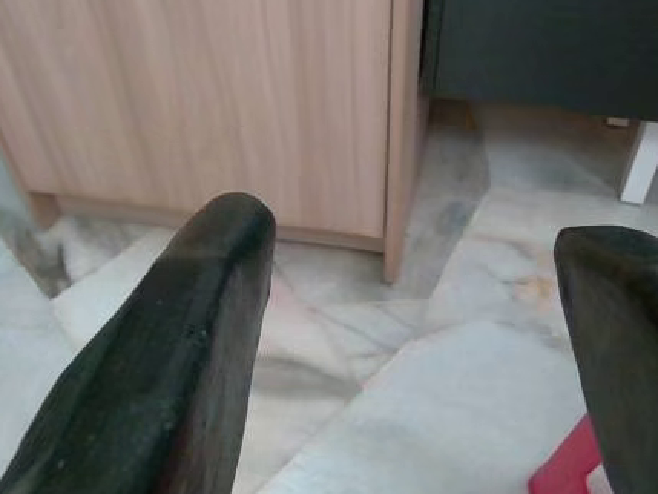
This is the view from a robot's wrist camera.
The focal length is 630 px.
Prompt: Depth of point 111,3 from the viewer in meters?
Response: About 0.685 m.

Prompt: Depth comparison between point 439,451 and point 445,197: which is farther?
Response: The more distant is point 445,197.

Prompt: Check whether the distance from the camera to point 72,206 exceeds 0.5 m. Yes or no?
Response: yes

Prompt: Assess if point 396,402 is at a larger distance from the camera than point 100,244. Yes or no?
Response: no

